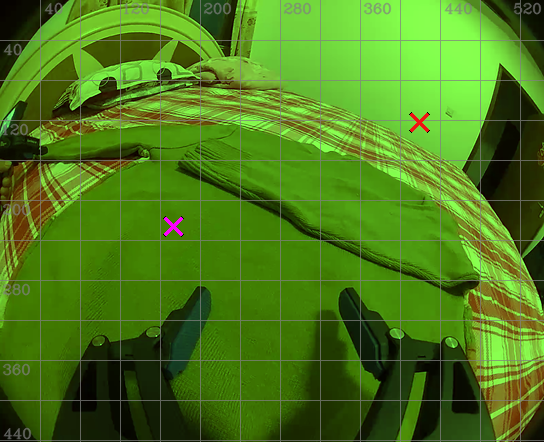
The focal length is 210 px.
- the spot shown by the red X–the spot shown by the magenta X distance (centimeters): 214.6
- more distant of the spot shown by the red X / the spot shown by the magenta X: spot shown by the red X
